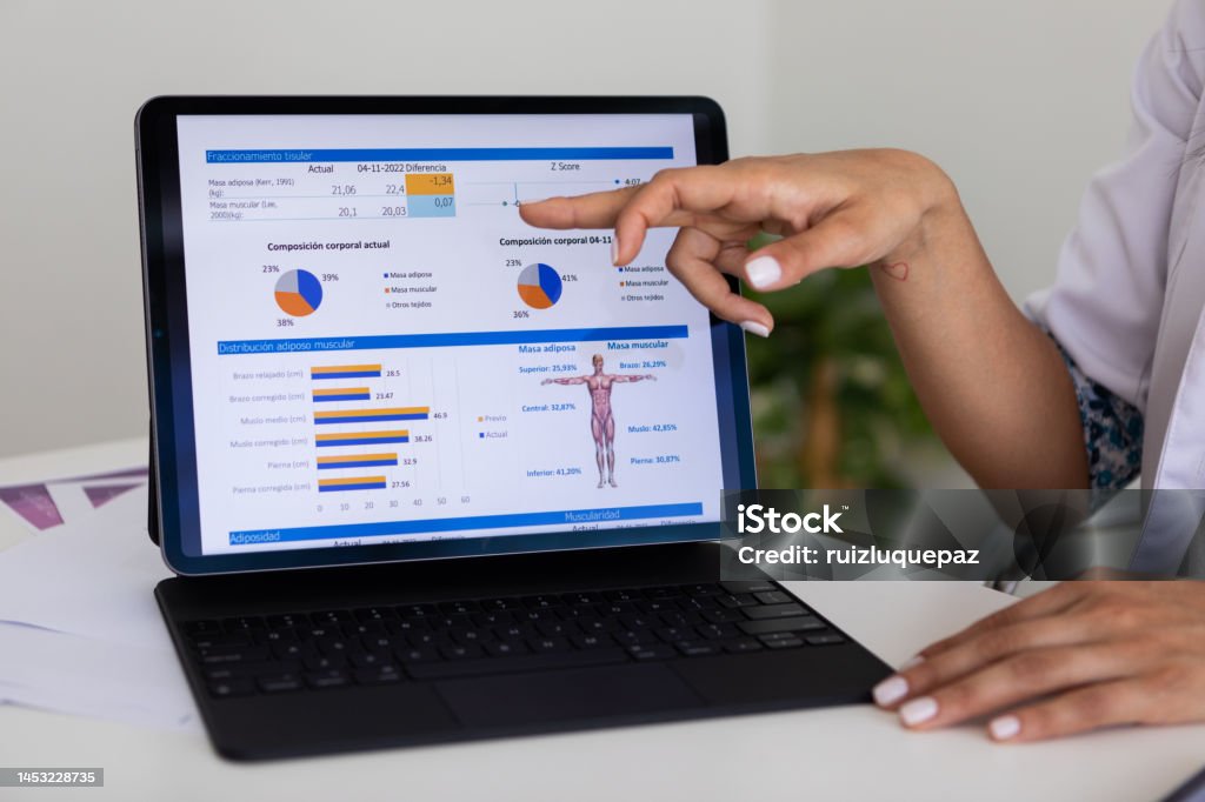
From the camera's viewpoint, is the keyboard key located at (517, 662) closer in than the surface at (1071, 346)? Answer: Yes
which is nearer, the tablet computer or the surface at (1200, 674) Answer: The surface at (1200, 674)
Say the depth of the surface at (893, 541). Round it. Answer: 0.93 meters
